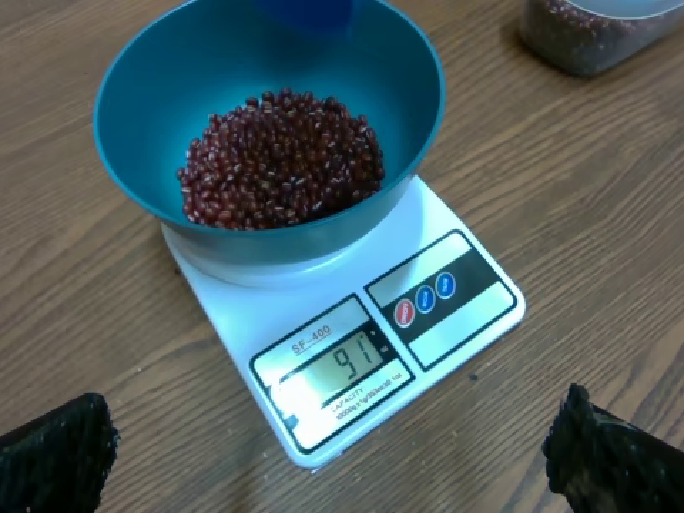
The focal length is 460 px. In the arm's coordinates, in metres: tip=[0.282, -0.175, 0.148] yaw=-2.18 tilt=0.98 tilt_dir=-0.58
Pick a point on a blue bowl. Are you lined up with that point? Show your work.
Blue bowl: pixel (217, 54)
Spot straight below the gripper: (351, 483)
Offset right in the image ≈ -0.078 m
Offset up in the image ≈ 0.225 m
Image right, in the arm's axes = (cos(yaw), sin(yaw)) = (cos(-2.18), sin(-2.18)) = (-0.572, -0.820)
Image up, in the arm's axes = (-sin(yaw), cos(yaw)) = (0.820, -0.572)
Move = offset right · image right + offset up · image up = -0.078 · (-0.572, -0.820) + 0.225 · (0.820, -0.572) = (0.229, -0.065) m
Target = tip + move = (0.282, -0.175) + (0.229, -0.065) = (0.511, -0.240) m
Length of the move = √(0.229² + (-0.065)²) = 0.238 m
Lined up (within 0.02 m)? 0.238 ≥ 0.02, so no
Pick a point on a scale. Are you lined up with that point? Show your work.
Scale: pixel (349, 327)
Spot straight below the gripper: (351, 483)
Offset right in the image ≈ 0.000 m
Offset up in the image ≈ 0.075 m
Image right, in the arm's axes = (cos(yaw), sin(yaw)) = (cos(-2.18), sin(-2.18)) = (-0.572, -0.820)
Image up, in the arm's axes = (-sin(yaw), cos(yaw)) = (0.820, -0.572)
Move = offset right · image right + offset up · image up = 0.000 · (-0.572, -0.820) + 0.075 · (0.820, -0.572) = (0.061, -0.043) m
Target = tip + move = (0.282, -0.175) + (0.061, -0.043) = (0.343, -0.218) m
Length of the move = √(0.061² + (-0.043)²) = 0.075 m
Lined up (within 0.02 m)? 0.075 ≥ 0.02, so no
